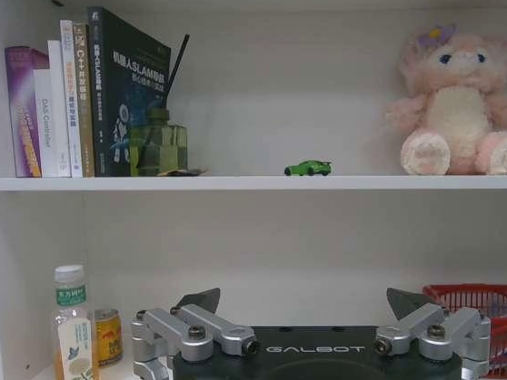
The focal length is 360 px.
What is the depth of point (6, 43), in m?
0.557
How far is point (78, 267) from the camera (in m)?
0.565
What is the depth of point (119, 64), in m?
0.579
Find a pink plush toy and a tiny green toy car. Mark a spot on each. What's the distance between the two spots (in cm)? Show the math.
Pink plush toy: pixel (462, 126), depth ≈ 57.8 cm
Tiny green toy car: pixel (309, 167), depth ≈ 55.3 cm
Offset across the image ≈ 26.2 cm
Depth offset = 57.8 - 55.3 = 2.5 cm
Straight-line distance = √(offset across the image² + depth offset²) = √(26.2² + 2.5²) = 26.3 cm
